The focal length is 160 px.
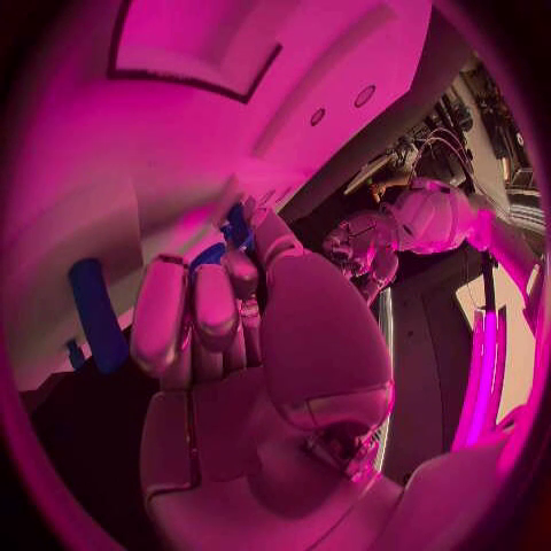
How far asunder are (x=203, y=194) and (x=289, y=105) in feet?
0.223

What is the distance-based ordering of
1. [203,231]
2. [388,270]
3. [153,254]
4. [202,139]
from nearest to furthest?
[202,139] < [153,254] < [203,231] < [388,270]

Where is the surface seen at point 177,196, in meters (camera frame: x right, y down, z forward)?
(-0.053, -0.035, 0.073)

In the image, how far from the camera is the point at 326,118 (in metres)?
0.088

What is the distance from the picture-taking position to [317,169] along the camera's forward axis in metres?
0.193

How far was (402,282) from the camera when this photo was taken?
2067mm

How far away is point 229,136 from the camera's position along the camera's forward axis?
64mm

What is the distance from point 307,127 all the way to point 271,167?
0.037 metres

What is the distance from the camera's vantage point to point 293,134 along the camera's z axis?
8.8 cm

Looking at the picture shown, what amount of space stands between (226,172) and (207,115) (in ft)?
0.137

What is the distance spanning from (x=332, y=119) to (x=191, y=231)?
136 millimetres

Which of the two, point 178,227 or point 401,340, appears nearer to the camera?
point 178,227

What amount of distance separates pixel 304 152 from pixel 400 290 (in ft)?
9.384

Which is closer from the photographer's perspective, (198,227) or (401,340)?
(198,227)

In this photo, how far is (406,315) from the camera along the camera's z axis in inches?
68.03

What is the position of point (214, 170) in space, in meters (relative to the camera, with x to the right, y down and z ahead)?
(-0.033, -0.048, 0.078)

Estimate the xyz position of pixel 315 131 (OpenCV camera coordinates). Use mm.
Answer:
(34, -89, 97)

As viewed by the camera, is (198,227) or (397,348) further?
(397,348)

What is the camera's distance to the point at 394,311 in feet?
6.447

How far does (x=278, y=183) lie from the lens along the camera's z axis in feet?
0.479

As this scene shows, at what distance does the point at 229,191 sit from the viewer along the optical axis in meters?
0.104

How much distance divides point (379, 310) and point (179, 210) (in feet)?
9.167

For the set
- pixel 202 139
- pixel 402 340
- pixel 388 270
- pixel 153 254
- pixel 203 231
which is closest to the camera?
pixel 202 139
